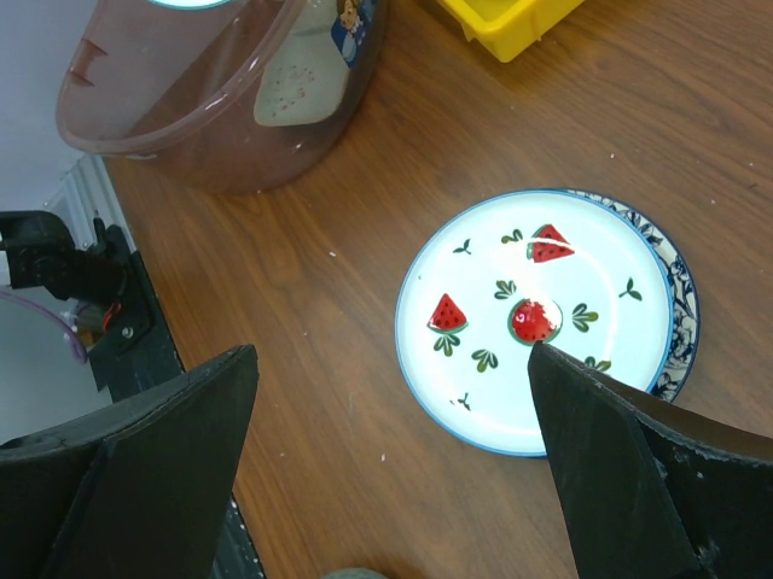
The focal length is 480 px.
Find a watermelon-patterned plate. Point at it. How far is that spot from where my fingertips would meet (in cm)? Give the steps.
Where the fingertips would meet: at (391, 354), depth ~ 14.9 cm
Watermelon-patterned plate: at (562, 268), depth ~ 36.6 cm
Forward = object depth - fingertip depth = 36.6 - 14.9 = 21.7 cm
Right of the fingertips ~ 13.0 cm
Down from the fingertips ~ -4.0 cm
Distance = sqrt(forward**2 + right**2 + down**2) = sqrt(21.7**2 + 13.0**2 + (-4.0)**2) = 25.6 cm
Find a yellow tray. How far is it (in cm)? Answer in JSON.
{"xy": [505, 24], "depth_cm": 41.6}
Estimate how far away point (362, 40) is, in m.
0.51
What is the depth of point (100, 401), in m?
0.59
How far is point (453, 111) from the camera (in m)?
0.49
